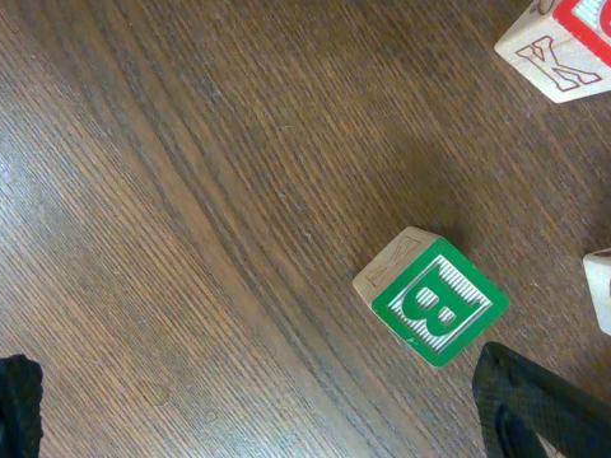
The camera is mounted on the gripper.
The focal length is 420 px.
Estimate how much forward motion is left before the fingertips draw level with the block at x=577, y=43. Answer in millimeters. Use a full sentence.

The approach-axis offset between the TCP and the block at x=577, y=43 is 89 mm.

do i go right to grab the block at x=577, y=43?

yes

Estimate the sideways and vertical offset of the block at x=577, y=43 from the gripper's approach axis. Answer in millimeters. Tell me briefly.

It's 118 mm right and 68 mm up.

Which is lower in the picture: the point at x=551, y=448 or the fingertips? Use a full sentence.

The point at x=551, y=448 is lower in the picture.

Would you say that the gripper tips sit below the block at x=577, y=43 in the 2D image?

Yes.

